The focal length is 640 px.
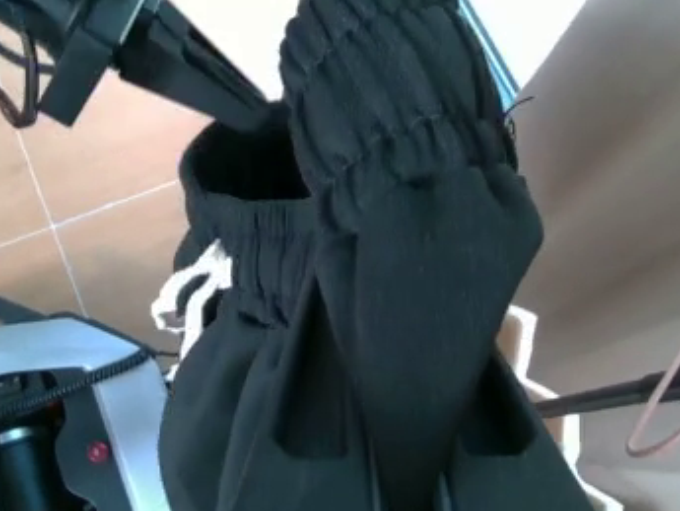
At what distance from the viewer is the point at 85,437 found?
0.950m

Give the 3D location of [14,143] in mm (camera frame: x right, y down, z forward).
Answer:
(-683, -235, 1324)

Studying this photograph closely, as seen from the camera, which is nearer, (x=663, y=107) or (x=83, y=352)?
(x=663, y=107)

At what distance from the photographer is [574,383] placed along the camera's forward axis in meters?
1.120

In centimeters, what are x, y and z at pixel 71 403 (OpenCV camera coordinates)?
(-41.4, 22.8, 96.1)

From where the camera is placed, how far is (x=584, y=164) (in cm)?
98.3

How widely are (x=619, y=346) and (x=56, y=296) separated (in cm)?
102.5

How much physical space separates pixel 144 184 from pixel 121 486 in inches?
25.28

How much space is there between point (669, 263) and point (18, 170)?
47.70 inches

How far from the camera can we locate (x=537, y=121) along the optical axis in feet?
3.202

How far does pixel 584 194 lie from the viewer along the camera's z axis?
3.096 feet

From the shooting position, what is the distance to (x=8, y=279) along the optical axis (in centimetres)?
123.7

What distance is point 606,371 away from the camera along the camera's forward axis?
1.015 m

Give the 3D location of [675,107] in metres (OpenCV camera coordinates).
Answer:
(0.385, -0.170, 0.742)

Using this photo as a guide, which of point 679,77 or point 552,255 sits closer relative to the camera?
point 679,77

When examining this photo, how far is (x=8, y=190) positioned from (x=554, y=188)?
106.1 cm

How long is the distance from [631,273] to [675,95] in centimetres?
32.5

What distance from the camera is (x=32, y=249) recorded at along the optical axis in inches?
49.66

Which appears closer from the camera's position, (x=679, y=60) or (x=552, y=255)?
(x=679, y=60)

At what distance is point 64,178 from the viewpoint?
131.4cm

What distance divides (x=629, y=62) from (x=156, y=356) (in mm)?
786
